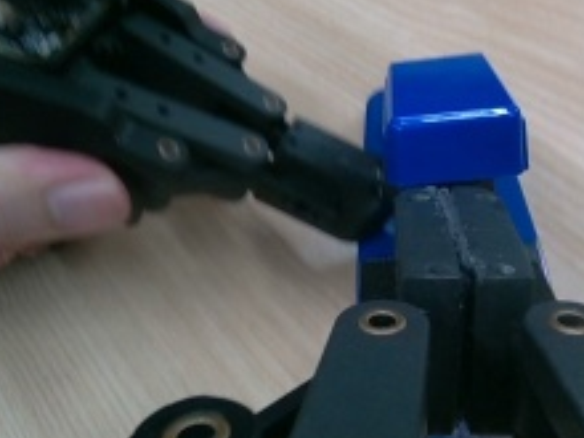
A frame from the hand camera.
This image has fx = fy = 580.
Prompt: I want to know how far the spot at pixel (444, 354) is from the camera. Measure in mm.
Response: 79

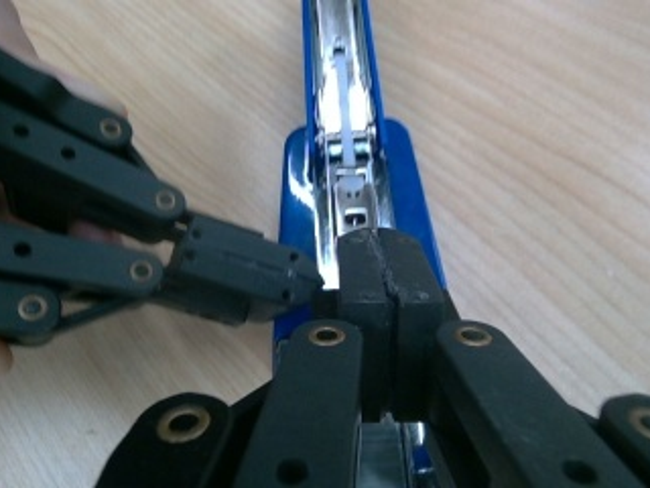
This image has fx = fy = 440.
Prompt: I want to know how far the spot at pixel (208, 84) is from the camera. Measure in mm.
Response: 201

